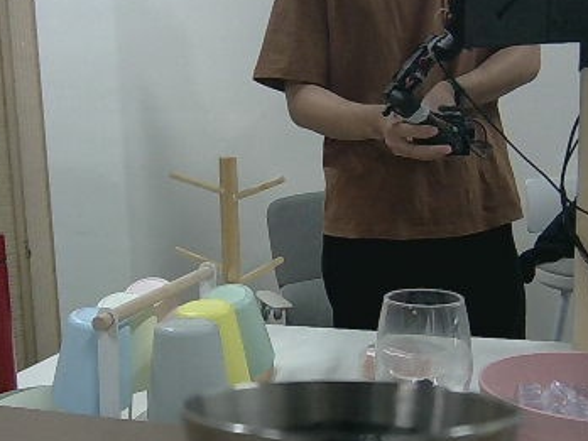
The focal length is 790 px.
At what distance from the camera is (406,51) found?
1.515m

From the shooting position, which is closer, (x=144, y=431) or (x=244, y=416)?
(x=244, y=416)

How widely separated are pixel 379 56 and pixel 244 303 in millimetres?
862

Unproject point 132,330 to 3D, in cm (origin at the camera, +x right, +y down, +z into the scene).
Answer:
(-15.1, 10.3, 72.7)

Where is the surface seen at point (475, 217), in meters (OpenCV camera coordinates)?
(0.356, -0.006, 1.555)

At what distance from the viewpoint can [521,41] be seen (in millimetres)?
1071

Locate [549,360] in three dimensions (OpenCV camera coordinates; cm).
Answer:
(25.7, 14.1, 79.1)

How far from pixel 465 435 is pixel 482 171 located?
4.584 ft

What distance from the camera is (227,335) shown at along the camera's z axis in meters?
0.734

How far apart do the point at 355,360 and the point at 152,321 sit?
416 millimetres

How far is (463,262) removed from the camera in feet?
5.176

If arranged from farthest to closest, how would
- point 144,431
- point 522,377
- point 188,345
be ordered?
point 522,377 → point 188,345 → point 144,431

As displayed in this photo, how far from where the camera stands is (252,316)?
0.794 m

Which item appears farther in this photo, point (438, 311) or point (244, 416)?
point (438, 311)

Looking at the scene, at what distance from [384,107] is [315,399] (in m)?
1.180

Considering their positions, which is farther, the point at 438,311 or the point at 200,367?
the point at 200,367

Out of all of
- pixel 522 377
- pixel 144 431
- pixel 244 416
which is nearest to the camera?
pixel 244 416

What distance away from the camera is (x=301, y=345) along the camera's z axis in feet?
3.883

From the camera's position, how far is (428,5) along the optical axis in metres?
1.519

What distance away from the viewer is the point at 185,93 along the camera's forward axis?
8.519ft

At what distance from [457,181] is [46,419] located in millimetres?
1087

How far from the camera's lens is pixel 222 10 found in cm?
253.2

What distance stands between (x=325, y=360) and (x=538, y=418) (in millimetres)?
499
